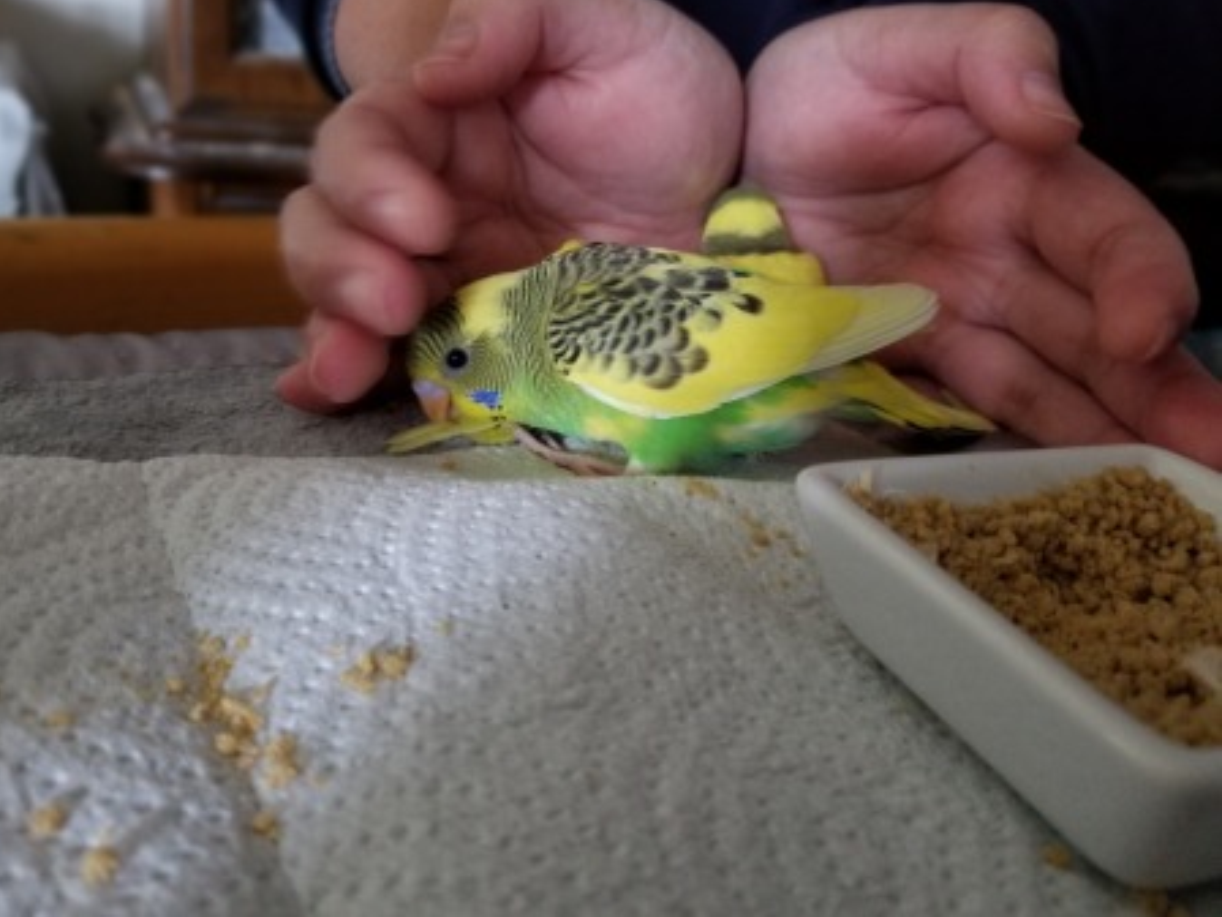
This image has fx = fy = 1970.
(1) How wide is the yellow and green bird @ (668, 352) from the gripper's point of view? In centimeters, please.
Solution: 4.8 cm
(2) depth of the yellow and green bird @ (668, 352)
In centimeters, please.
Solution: 41.9 cm
